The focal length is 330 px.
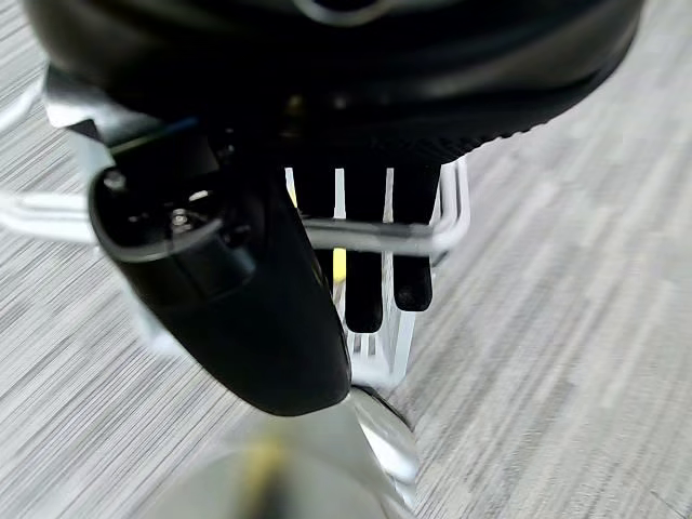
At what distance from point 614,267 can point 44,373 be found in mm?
1212

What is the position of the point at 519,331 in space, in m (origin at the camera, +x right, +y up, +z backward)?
(0.356, -0.127, -0.670)

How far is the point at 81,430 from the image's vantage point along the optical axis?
1.989 ft

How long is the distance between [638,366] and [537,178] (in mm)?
457

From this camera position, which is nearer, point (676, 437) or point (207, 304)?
point (207, 304)

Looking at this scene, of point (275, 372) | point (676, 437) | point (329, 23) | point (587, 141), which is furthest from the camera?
point (587, 141)

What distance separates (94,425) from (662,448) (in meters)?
1.061

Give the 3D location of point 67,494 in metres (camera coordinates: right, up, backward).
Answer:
(-0.494, -0.401, -0.568)

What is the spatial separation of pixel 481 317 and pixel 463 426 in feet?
0.708

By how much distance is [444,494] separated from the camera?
568 millimetres

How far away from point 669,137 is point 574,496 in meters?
0.923

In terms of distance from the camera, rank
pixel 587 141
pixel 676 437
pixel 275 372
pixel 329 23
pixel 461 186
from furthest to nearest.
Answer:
1. pixel 587 141
2. pixel 676 437
3. pixel 461 186
4. pixel 275 372
5. pixel 329 23

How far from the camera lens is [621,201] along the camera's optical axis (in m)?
0.781

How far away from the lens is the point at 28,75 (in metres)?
0.939

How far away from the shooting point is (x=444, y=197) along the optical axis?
0.115 m

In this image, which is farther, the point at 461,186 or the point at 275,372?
the point at 461,186

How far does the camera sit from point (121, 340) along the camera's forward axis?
666 millimetres

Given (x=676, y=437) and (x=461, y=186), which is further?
(x=676, y=437)

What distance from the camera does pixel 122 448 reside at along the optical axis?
1.959 feet

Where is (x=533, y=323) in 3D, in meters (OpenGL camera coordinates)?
(0.388, -0.113, -0.675)

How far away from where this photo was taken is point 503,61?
46mm

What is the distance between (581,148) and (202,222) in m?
1.049

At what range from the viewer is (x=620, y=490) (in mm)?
571
